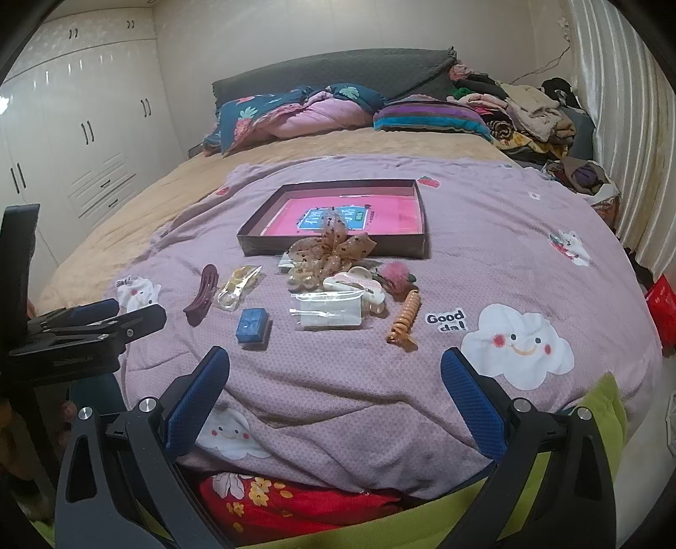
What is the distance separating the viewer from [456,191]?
51.8 centimetres

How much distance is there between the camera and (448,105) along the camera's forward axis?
42.03 inches

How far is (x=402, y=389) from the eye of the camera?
226 millimetres

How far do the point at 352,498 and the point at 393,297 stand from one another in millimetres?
254

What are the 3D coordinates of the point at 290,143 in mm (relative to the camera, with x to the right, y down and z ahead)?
(-243, -678, 1209)

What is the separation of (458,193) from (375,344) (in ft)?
1.358

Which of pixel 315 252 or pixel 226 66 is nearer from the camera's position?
pixel 315 252

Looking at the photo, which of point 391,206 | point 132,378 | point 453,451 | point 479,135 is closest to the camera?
point 453,451

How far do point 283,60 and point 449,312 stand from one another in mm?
2554

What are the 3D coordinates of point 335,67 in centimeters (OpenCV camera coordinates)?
(-1.6, -170.9, 164.7)

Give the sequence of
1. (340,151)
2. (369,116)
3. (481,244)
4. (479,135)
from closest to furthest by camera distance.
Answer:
(481,244) < (340,151) < (479,135) < (369,116)

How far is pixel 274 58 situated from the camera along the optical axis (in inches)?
67.89

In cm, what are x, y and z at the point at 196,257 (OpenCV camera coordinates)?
(-27.1, -3.3, 44.6)

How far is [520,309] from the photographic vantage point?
0.261 metres

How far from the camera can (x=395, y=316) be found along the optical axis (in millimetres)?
289

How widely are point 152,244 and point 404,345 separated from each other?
604 mm

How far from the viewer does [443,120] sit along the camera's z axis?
106.7 centimetres

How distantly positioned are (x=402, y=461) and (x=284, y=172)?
76.4 centimetres

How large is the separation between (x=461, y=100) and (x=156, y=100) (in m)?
2.923

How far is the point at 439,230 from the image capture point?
41.2cm

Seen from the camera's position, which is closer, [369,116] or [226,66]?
[369,116]

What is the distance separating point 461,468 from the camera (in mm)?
185

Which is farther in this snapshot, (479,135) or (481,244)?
(479,135)
